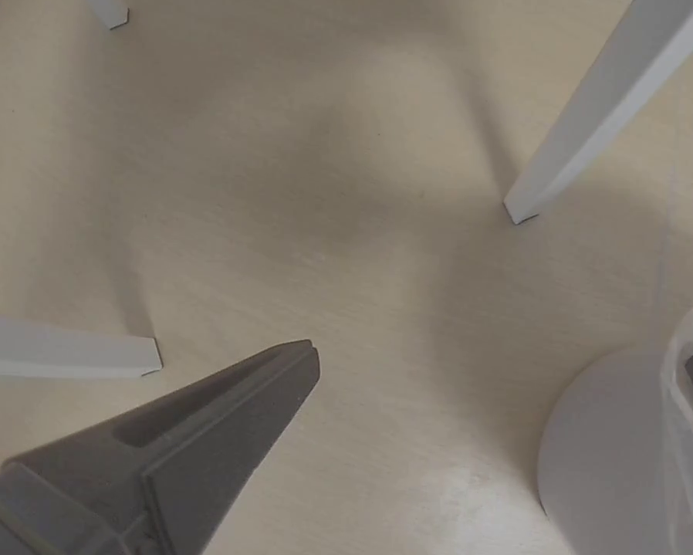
the depth at the spot at pixel (155, 146)?
around 36.8 cm

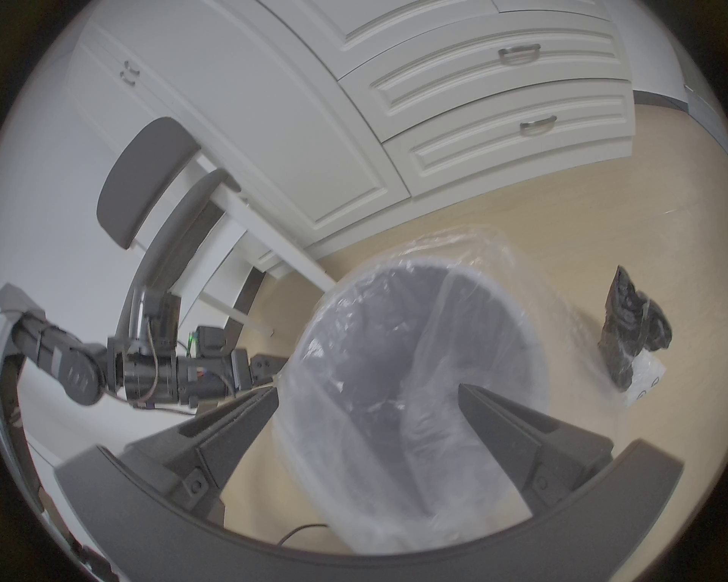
the depth at the spot at pixel (225, 207)?
around 21.6 cm

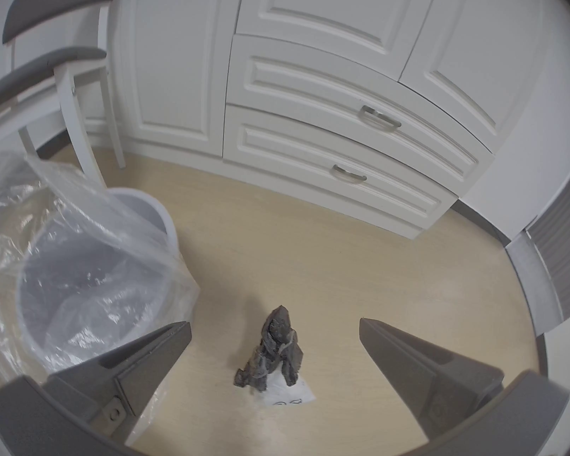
the depth at the spot at pixel (341, 227)?
around 61.6 cm

